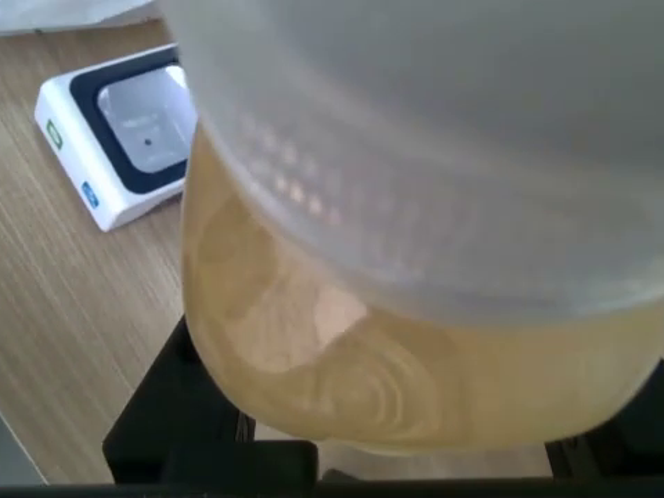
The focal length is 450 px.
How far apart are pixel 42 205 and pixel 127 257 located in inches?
2.50

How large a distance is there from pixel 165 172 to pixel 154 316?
0.106 m

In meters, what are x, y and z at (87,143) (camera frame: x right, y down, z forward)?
(-0.148, -0.065, 0.278)

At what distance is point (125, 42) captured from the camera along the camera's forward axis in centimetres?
36.0

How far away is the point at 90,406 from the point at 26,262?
0.335 ft

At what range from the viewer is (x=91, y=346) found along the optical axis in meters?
0.306

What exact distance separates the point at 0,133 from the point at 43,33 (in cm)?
8.4

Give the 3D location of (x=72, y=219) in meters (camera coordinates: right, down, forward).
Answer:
(-0.178, -0.021, 0.315)

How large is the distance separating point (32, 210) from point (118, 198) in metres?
0.065

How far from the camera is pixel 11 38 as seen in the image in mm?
316

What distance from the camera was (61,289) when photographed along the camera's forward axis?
30.3 centimetres

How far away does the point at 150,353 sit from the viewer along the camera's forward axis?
325 millimetres

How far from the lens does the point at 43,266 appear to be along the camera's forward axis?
0.300m

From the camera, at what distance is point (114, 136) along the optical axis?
28.5 cm

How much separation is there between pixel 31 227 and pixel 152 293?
0.088 meters

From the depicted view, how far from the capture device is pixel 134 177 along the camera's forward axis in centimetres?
29.1

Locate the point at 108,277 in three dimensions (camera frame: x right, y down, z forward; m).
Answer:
(-0.156, 0.020, 0.321)

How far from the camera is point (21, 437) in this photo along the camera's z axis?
276 millimetres
